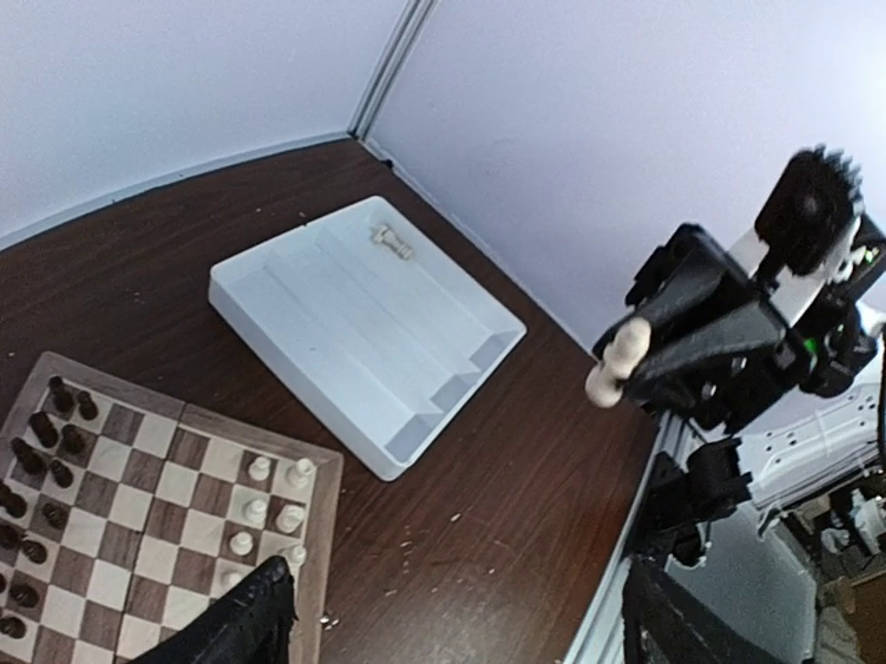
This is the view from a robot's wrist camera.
(1) Length of the straight line joining the small cream-white pawn at pixel (291,515) and the square wooden chessboard at pixel (140,559)? A rough figure will do.
Solution: Around 5 inches
(2) Tell me how wide the white rectangular tray is. A rough figure will do.
Solution: Around 11 inches
(3) What is the distance between the camera and the small cream pawn at pixel (259,469)? A rough figure will do.
Solution: Around 13 inches
(4) Which one is farther, camera-wise: the square wooden chessboard or the white rectangular tray?
Solution: The white rectangular tray
